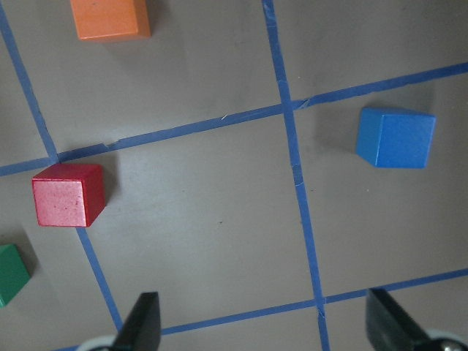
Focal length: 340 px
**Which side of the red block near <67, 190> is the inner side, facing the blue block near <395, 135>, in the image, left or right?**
Right

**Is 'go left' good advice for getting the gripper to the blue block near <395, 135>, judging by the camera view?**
No

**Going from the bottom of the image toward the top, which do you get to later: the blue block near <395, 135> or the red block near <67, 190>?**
The blue block

